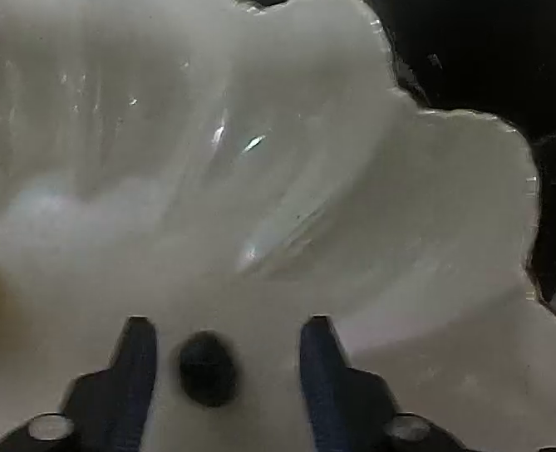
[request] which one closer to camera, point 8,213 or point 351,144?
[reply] Of point 351,144 and point 8,213, the one nearer the lens is point 351,144.
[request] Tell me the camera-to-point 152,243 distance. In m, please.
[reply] Point 152,243 lies at roughly 0.170 meters from the camera.
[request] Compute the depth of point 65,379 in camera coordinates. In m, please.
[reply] Point 65,379 has a depth from the camera of 0.150 meters.
